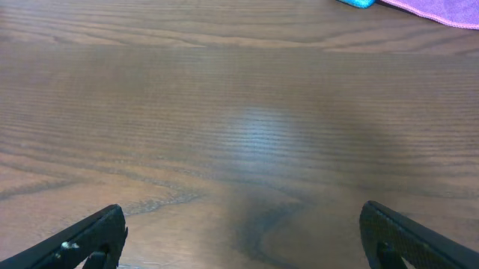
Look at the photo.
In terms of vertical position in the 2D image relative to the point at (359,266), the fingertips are further up.
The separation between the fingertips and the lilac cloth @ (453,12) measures 38.0 centimetres.
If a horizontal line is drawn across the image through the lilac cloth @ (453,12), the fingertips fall below it.
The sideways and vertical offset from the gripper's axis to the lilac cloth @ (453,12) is 26.3 centimetres right and 8.4 centimetres up.
